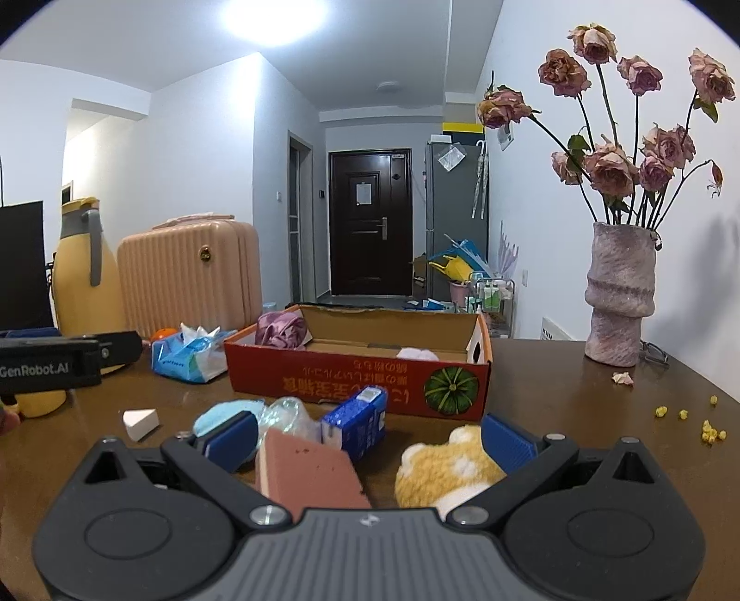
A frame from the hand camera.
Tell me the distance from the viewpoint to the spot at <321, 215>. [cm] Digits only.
435.3

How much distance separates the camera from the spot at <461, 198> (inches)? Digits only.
109.0

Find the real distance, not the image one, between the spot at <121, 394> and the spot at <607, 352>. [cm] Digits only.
77.0

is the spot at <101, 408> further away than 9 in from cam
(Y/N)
Y.

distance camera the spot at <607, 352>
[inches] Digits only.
18.9

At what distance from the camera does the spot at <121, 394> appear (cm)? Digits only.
40.4

